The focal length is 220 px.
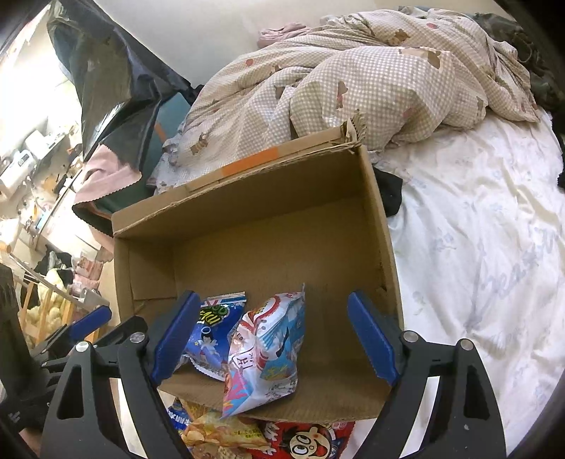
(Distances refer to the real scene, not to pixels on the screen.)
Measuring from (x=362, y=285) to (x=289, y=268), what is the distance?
0.08m

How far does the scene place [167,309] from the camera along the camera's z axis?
0.27 m

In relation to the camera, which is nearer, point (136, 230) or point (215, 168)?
point (136, 230)

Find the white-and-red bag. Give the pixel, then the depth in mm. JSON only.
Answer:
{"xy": [268, 353], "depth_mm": 134}

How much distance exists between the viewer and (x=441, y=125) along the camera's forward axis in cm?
27.1

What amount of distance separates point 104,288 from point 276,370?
84.82 inches

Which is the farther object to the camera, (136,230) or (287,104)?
(287,104)

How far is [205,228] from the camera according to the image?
25.4 centimetres

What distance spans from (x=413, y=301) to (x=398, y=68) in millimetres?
308

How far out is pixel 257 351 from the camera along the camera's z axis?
5.36 inches

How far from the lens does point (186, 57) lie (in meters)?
1.03

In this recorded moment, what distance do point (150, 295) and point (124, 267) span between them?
5.4 centimetres

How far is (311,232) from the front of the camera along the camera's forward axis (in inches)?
9.05

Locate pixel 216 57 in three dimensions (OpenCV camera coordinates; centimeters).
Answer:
(-38.4, -119.1, 106.7)

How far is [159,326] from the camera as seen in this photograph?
3.05 inches

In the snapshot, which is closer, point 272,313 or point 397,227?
point 272,313

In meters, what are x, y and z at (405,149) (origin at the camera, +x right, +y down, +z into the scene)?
(0.215, -0.138, 0.288)

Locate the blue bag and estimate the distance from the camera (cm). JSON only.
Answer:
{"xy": [212, 328], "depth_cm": 21.4}

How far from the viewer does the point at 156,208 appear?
0.980ft
